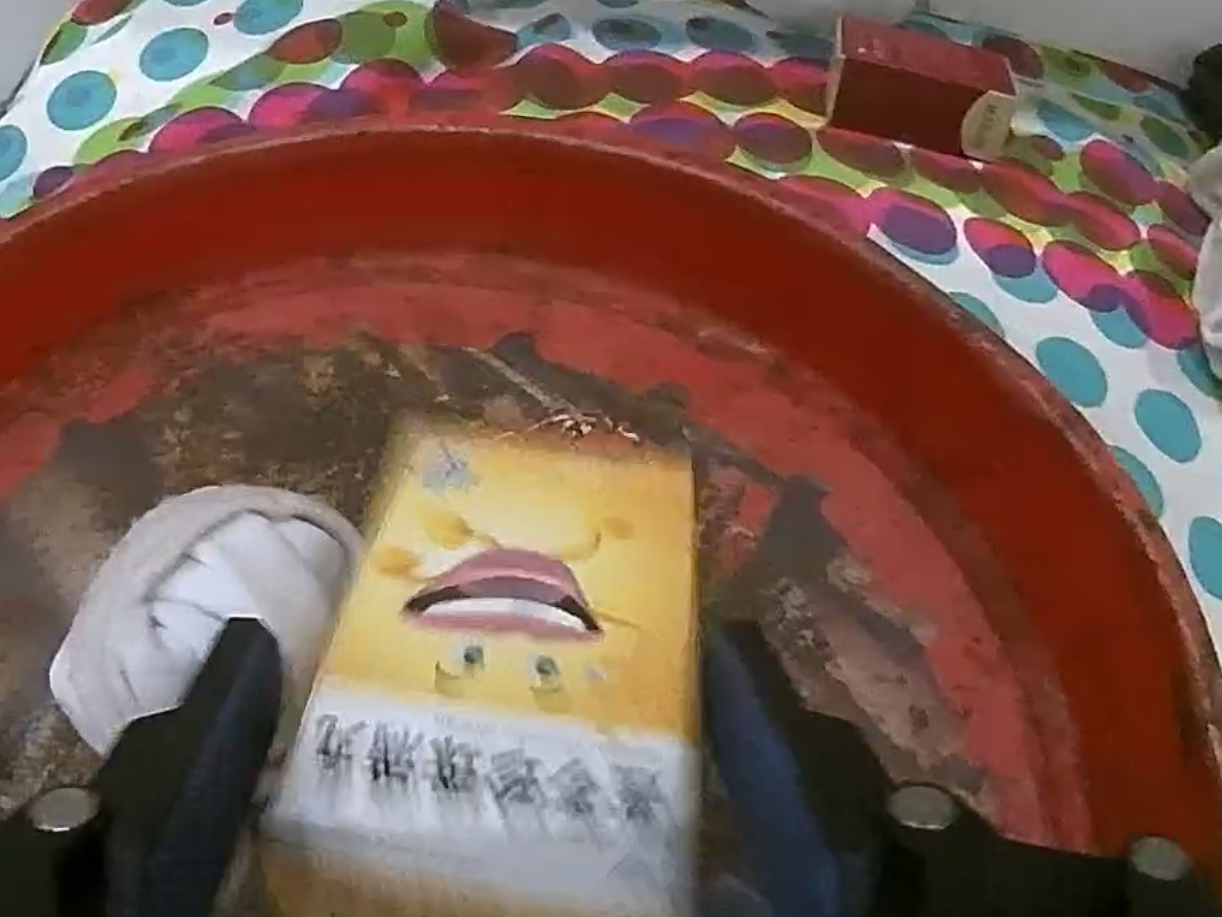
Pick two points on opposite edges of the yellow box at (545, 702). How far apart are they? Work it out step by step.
Physical size ≈ 5.0 cm
Endpoints: (315, 681), (697, 717)
Apparent size = √((697 - 315)² + (717 - 681)²) = 384 px
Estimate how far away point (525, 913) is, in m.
0.09
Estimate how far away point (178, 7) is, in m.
0.28
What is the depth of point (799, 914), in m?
0.07
